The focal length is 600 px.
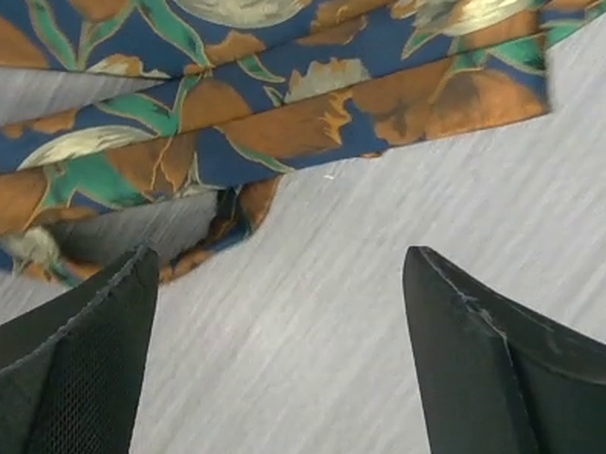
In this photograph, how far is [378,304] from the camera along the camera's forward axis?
29.9cm

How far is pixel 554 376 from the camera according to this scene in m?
0.071

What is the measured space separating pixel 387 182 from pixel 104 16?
0.146 meters

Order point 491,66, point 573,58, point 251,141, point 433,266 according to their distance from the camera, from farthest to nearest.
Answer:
point 573,58, point 251,141, point 491,66, point 433,266

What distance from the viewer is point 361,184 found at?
0.923 ft

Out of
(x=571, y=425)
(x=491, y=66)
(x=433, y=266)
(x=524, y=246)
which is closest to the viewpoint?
(x=571, y=425)

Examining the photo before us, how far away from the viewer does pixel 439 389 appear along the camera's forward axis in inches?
4.69

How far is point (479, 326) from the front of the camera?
0.095 metres

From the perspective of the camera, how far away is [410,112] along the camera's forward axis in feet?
0.765

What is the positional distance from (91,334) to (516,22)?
194mm

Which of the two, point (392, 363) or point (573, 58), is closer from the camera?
point (573, 58)

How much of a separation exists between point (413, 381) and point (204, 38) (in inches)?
7.71

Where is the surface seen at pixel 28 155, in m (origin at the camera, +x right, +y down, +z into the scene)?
(-0.116, -0.030, 0.251)

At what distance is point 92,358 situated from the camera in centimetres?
10.0

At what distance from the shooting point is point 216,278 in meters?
0.287

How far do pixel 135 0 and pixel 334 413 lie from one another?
0.219 meters

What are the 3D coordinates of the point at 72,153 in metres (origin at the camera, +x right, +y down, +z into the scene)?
(-0.097, -0.031, 0.251)

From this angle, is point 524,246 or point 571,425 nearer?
point 571,425

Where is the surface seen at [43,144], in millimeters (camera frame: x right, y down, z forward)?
(-110, -35, 251)

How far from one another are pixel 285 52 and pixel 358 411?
18.3 cm

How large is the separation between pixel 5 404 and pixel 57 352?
16mm

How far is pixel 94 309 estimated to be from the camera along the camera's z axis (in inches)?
3.97
